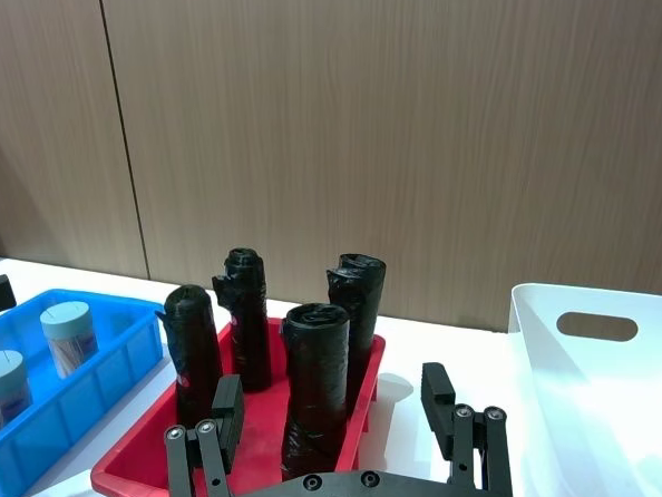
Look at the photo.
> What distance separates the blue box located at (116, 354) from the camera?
About 46.3cm.
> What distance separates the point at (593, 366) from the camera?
About 49.9cm.
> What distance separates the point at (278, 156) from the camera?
About 61.4cm.
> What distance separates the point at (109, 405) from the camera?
About 46.1cm.
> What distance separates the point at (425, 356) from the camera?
About 56.2cm.
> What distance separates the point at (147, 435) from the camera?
About 35.2cm.
